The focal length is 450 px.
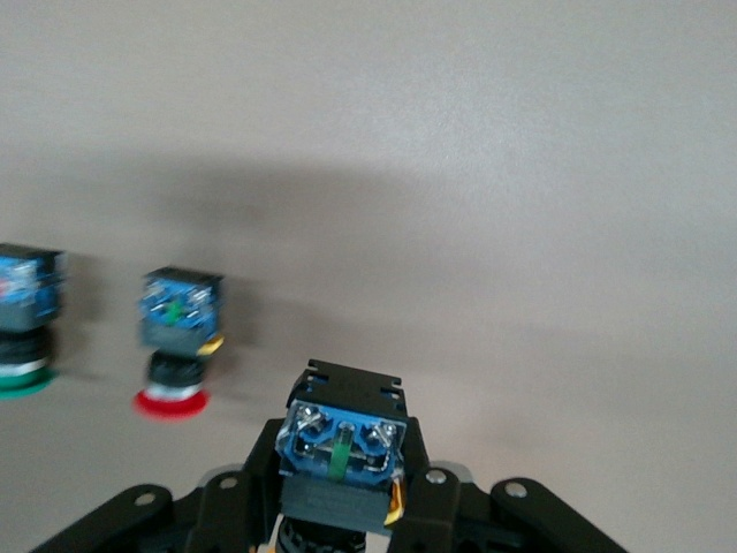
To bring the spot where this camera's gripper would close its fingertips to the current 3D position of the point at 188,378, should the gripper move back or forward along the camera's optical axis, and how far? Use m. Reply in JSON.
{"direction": "forward", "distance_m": 0.079}

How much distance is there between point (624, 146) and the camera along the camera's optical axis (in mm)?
235

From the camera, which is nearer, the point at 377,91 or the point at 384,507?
the point at 384,507

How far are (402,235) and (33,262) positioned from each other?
0.633 feet

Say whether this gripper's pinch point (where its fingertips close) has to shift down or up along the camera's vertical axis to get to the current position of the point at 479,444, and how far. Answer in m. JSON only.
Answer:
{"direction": "down", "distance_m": 0.045}

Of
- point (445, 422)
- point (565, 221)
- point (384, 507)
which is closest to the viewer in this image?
point (384, 507)

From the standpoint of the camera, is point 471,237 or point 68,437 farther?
point 68,437

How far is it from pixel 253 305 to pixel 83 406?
128 millimetres

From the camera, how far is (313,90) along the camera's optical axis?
0.227 m

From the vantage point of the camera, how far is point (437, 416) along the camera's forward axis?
0.905 feet

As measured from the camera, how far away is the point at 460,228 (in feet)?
0.807

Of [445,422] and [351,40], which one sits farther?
[445,422]

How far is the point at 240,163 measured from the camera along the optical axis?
0.776 feet

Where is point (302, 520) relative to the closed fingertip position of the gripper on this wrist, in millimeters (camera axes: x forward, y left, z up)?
(-28, 10, -14)

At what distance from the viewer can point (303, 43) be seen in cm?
22.1

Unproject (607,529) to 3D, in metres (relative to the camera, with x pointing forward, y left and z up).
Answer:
(0.299, -0.160, -0.170)

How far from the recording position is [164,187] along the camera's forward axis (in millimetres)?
239

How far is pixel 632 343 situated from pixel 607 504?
0.377 ft

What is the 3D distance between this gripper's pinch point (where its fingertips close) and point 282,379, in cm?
11.3

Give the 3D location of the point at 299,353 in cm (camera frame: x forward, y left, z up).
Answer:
(26.4, 4.2, -4.4)

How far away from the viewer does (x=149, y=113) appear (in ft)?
0.753

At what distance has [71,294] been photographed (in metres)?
0.255

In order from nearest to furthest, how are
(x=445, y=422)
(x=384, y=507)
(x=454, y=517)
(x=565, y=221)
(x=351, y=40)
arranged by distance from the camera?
(x=454, y=517) → (x=384, y=507) → (x=351, y=40) → (x=565, y=221) → (x=445, y=422)

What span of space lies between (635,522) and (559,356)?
0.138 metres

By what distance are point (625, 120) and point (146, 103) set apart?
249 mm

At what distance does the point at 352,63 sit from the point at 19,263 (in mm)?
197

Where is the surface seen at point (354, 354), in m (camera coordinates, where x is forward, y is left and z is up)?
(0.265, 0.010, -0.045)
